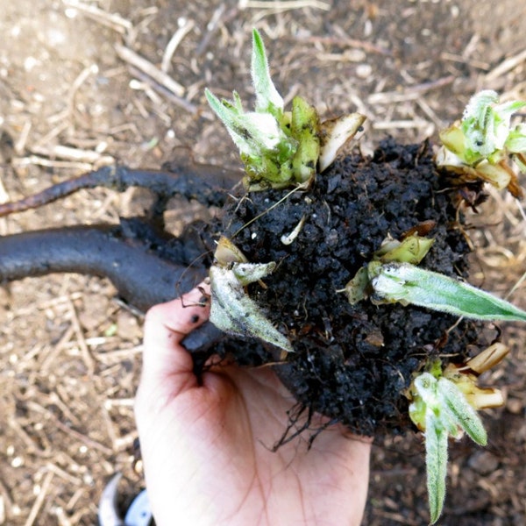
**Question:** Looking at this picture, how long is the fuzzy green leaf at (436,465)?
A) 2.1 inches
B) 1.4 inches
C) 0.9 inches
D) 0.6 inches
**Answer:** B

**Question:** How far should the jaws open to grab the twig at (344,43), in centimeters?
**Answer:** 0.6 centimeters

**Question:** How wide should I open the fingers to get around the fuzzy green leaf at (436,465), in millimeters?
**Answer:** 7 millimeters

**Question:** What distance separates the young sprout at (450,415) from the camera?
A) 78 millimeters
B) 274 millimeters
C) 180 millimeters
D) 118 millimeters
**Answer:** B

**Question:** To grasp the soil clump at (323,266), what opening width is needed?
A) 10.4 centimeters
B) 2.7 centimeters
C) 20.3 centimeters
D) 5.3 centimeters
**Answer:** A

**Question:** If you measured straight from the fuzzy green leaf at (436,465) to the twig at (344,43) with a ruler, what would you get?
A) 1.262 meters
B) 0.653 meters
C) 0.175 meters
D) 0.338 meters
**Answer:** D

